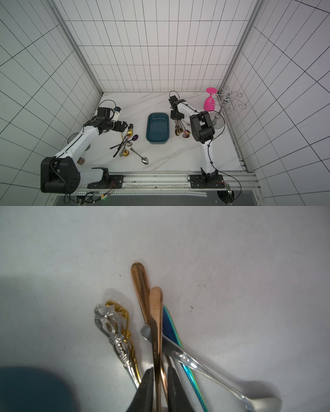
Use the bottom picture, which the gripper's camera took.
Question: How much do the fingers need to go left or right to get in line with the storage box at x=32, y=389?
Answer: 4.6 in to the left

